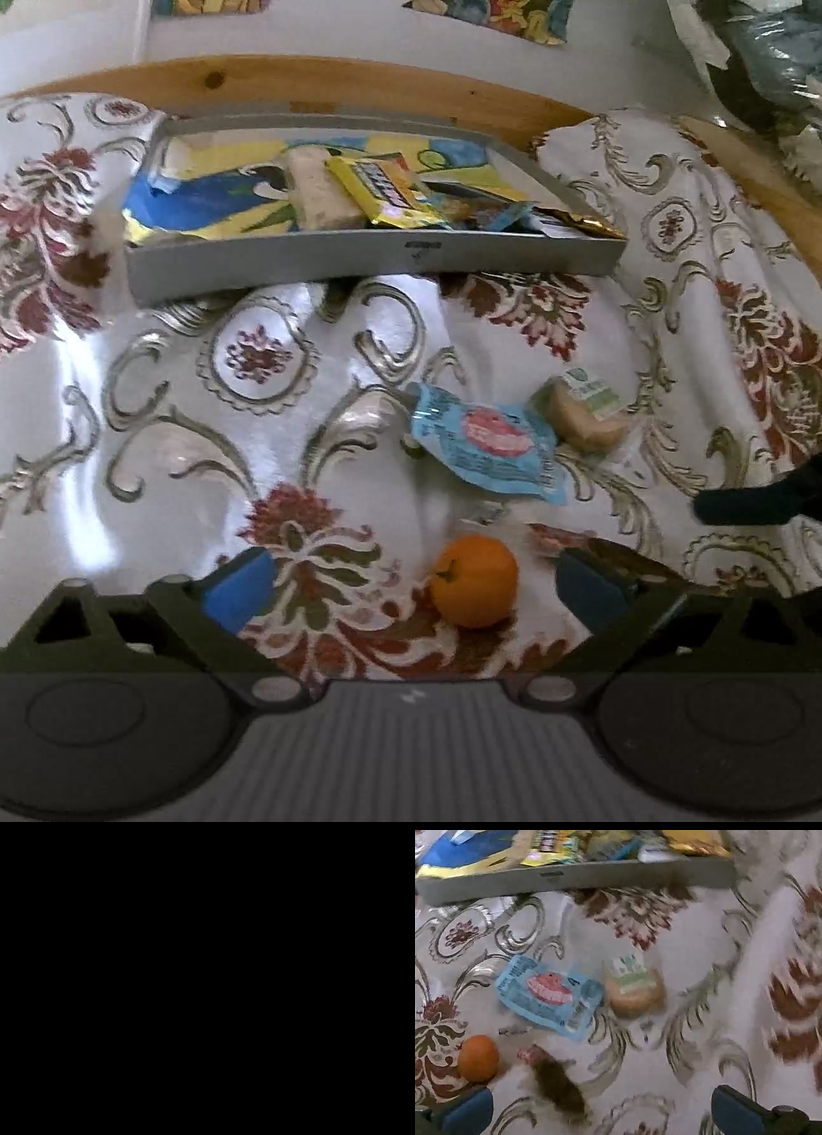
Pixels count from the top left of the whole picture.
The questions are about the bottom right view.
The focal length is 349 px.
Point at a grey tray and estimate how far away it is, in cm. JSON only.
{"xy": [580, 878], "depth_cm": 33.0}
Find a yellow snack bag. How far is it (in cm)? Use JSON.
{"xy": [551, 841], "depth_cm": 33.8}
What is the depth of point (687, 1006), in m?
0.28
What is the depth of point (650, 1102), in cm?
22.3
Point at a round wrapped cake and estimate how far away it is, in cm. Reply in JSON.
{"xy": [634, 987], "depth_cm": 27.9}
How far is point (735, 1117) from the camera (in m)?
0.10
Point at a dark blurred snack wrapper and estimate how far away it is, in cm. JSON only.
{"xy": [559, 1084], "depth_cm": 23.2}
